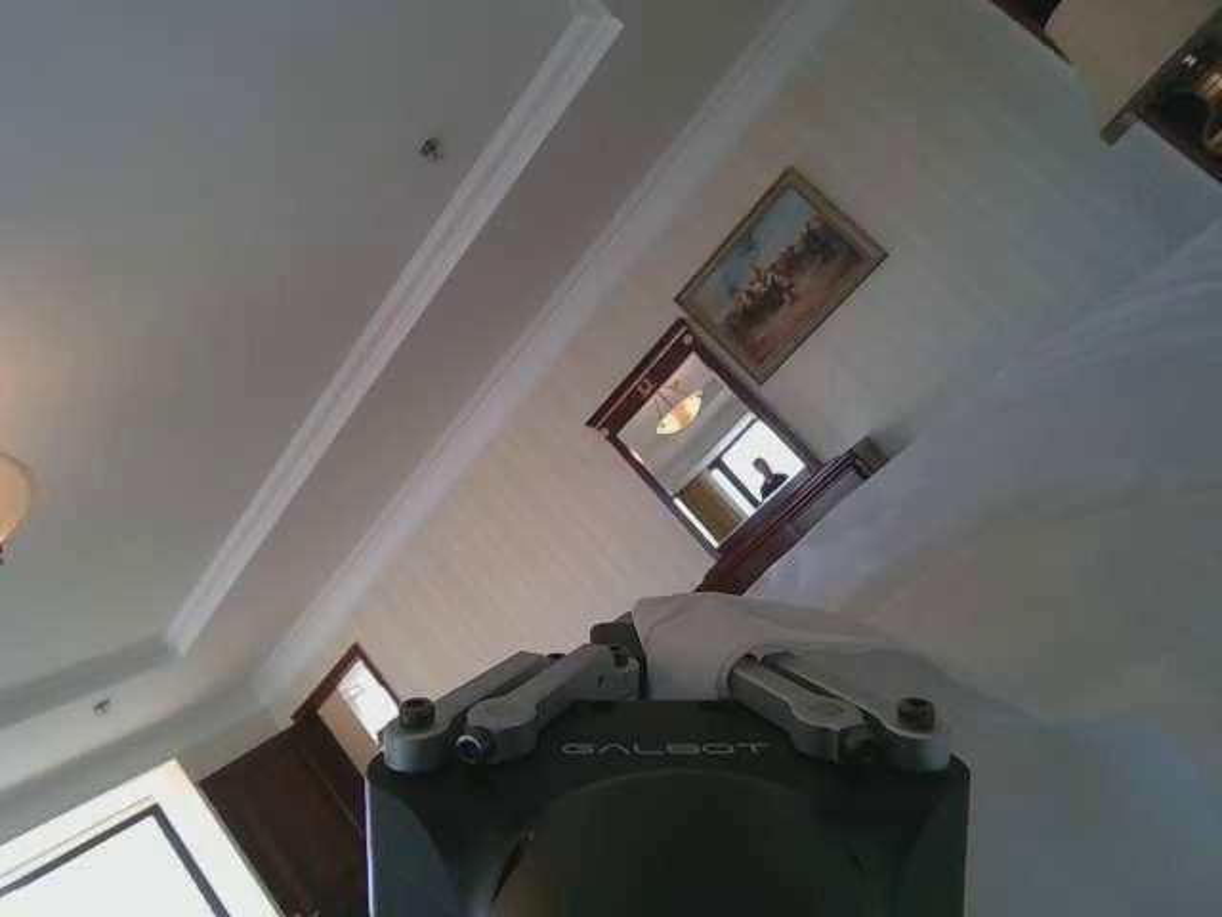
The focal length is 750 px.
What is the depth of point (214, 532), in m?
3.590
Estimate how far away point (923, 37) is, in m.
3.058
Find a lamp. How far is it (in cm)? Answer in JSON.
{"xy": [1131, 48], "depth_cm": 169.8}
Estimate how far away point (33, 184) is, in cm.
178.2
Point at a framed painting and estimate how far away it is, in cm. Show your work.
Location: (791, 262)
Opposite edges: (716, 339), (838, 211)
Size in the image = √((838 - 716)² + (339 - 211)²) = 177 px
Actual size ≈ 77.8 cm
Distance = focal length × actual size / size in the image = 750 × 77.8 / 177 = 329.7 cm
